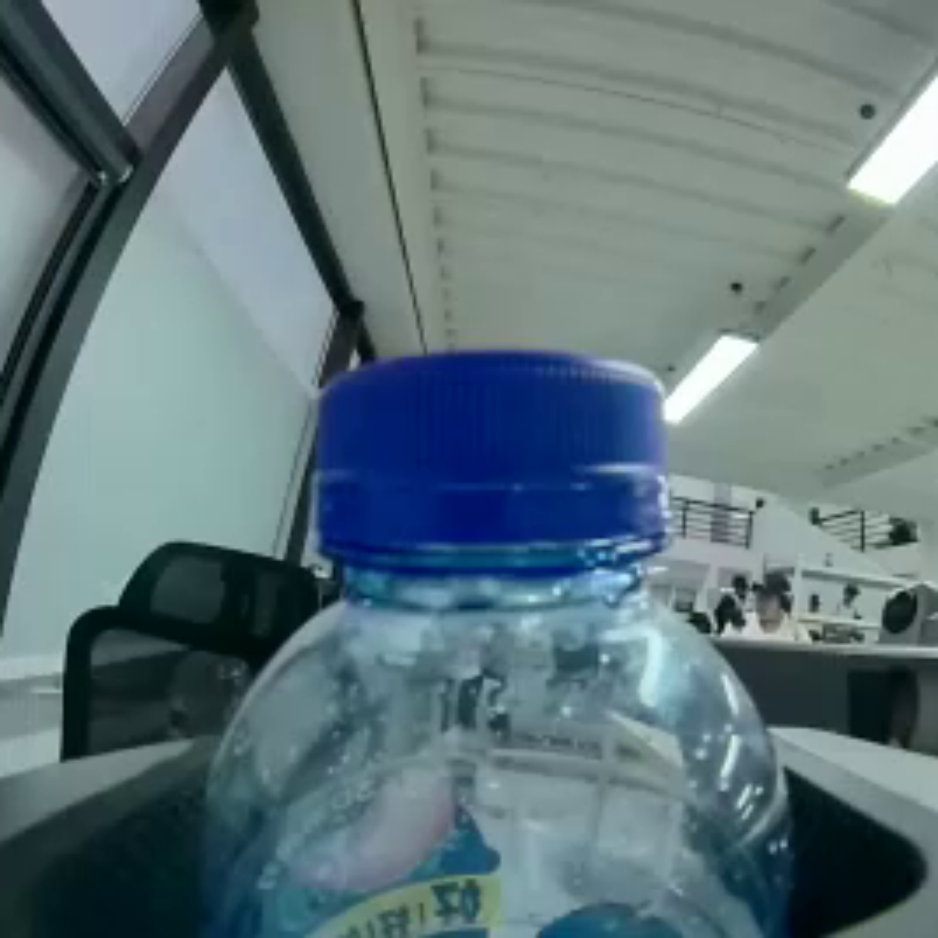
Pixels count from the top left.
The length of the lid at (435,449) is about 5.7 cm.
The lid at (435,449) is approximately 3.0 cm in width.
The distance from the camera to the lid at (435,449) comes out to 7.7 cm.
